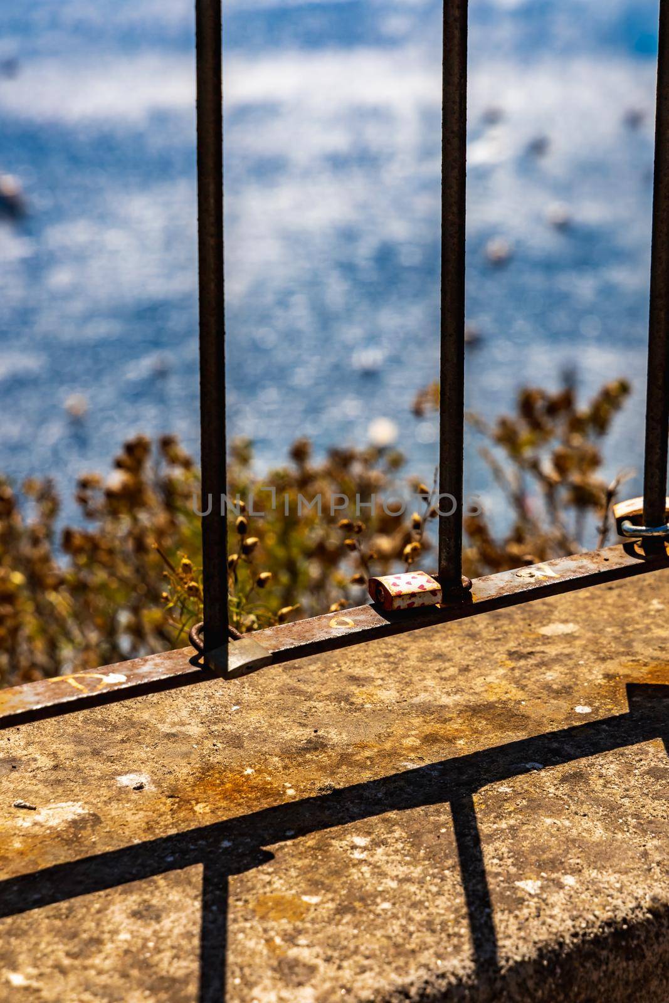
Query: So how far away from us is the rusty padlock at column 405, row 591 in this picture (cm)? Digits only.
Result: 95.2
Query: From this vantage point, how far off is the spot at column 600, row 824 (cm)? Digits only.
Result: 86.8
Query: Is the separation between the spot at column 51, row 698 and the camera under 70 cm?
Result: no
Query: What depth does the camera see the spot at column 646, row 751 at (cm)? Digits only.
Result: 93.5
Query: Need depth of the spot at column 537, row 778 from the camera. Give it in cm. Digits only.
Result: 91.1
